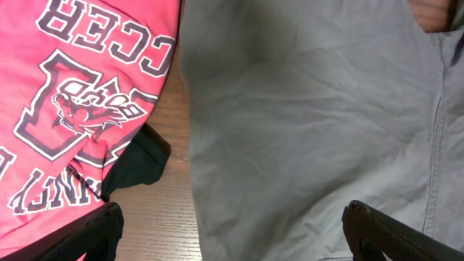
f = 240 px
**Question:** The red T-shirt seen at x=88, y=48 is to the right of the end effector, true?
A: Yes
B: No
**Answer:** B

**Question:** How much distance separates the camera from the red T-shirt seen at x=88, y=48?
A: 16.3 centimeters
B: 24.8 centimeters
C: 10.7 centimeters
**Answer:** B

